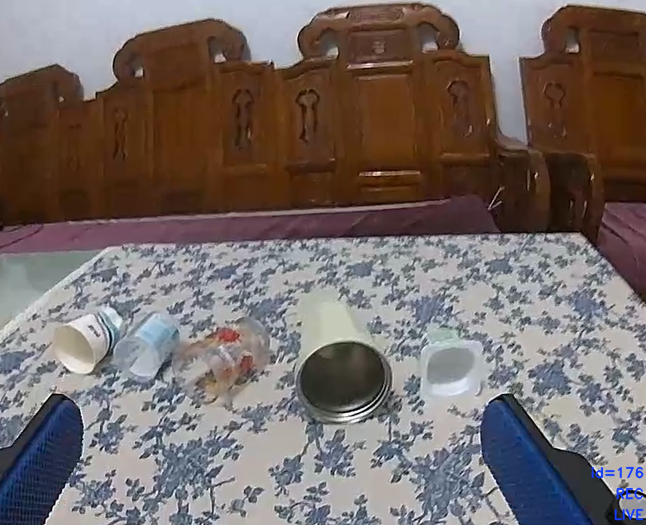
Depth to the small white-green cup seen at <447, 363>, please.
0.47 m.
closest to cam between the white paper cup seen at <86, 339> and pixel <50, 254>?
The white paper cup seen at <86, 339>.
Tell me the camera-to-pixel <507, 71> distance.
1.45 m.
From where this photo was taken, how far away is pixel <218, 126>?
1.60 m.
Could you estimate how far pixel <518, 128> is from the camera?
1.51 m.
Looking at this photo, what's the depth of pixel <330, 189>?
1.57 m.
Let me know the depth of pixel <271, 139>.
1.58 m.
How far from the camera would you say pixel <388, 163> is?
1.53 m.
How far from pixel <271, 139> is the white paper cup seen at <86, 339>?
1.15 m.
